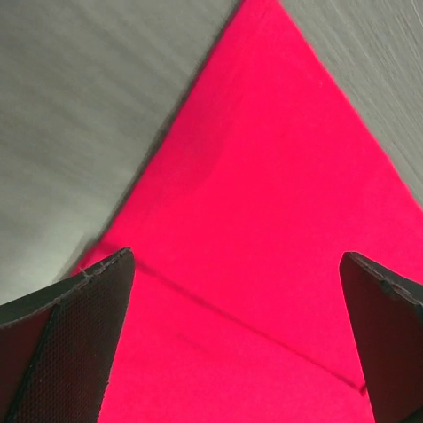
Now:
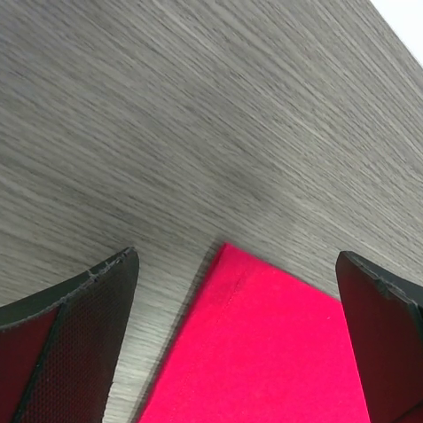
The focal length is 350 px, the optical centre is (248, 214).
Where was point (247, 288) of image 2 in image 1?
[268, 30]
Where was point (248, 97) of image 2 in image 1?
out of view
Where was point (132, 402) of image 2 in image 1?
[179, 91]
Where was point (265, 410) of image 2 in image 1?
[269, 146]
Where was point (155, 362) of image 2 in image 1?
[198, 63]
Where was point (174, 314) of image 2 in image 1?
[215, 26]
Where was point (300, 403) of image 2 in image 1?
[293, 153]
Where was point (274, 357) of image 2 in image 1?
[279, 102]
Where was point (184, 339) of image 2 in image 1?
[220, 52]
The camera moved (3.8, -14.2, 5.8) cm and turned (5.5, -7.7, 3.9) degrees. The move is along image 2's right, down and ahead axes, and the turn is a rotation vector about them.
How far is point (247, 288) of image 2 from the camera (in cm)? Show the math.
Same point in image 1: (268, 30)
Lens distortion: small
With the camera's turn undone = (268, 30) rotated by (-5.5, 7.7, -3.9) degrees = (303, 66)
Parallax in y = 66 - 288 = -222 px
Pixels from centre = 66 - 214 = -148 px
Depth = (focal length · move down - pixels from centre · move ahead) / parallax = (350 · (-14.2) - (-148) · 5.8) / (-222) = (-4970 - (-858.4)) / (-222) = -4111.6 / (-222) = 18.5 cm
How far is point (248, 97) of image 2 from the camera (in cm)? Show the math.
Same point in image 1: out of view, so can't triangulate
Depth by eye ≈ 16.7 cm
